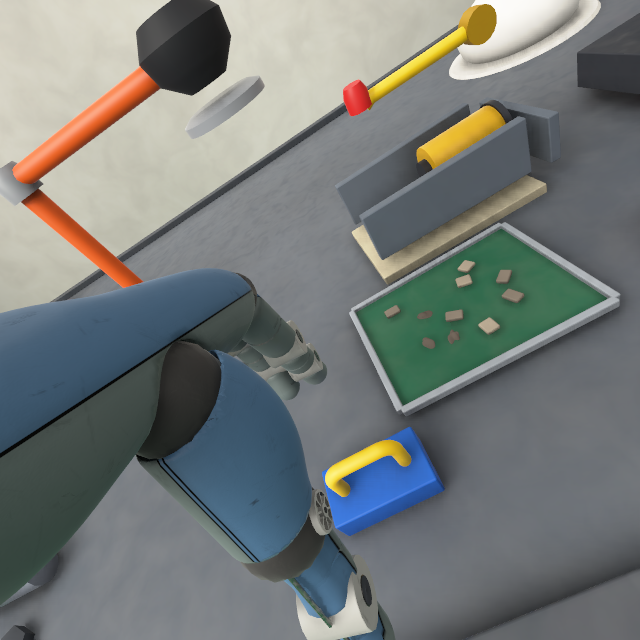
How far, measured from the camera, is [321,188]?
833 millimetres

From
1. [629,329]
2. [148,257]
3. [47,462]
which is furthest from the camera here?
[148,257]

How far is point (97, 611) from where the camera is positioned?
0.39 meters

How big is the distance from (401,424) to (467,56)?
0.90m

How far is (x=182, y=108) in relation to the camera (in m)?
3.06

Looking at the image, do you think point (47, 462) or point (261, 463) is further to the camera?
point (261, 463)

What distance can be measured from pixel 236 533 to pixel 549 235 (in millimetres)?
458

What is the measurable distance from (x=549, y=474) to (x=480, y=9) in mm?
475

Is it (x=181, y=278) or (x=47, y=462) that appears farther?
(x=181, y=278)

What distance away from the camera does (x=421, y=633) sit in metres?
0.25

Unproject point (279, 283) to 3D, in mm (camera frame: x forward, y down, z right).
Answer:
(650, -66, -74)

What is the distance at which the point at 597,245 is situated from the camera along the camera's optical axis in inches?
15.05

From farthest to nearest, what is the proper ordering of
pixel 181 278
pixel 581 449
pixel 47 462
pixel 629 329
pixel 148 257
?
1. pixel 148 257
2. pixel 629 329
3. pixel 581 449
4. pixel 181 278
5. pixel 47 462

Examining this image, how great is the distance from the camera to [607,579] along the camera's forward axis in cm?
22.5

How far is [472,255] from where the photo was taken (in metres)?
0.45

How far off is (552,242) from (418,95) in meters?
0.70

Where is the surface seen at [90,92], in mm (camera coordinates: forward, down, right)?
(2866, -1827, -1843)

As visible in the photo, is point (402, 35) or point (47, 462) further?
point (402, 35)

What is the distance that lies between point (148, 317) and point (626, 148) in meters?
0.60

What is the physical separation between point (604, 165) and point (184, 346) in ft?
1.85

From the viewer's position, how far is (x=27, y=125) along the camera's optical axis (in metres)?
2.90

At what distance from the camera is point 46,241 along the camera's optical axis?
3.46 m

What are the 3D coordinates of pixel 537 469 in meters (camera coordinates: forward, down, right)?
(0.280, 0.117, 0.171)
